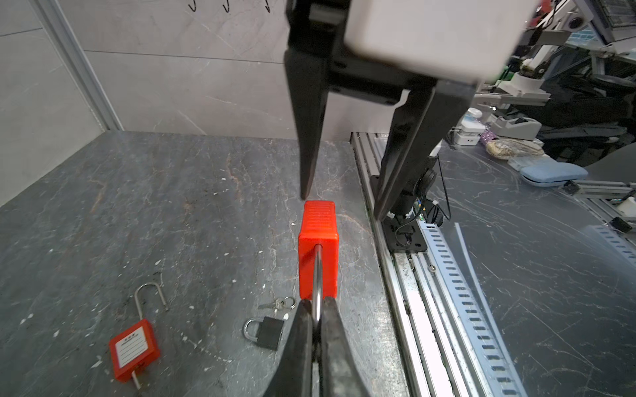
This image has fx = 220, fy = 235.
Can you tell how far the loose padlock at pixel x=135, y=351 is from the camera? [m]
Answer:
0.260 m.
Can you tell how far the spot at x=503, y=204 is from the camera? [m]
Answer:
0.504 m.
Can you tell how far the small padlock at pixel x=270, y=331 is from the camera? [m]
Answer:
0.291 m.
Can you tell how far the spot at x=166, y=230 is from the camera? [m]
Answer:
0.407 m.
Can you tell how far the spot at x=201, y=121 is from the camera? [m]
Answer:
0.692 m.
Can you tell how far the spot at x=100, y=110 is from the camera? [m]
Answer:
0.631 m.
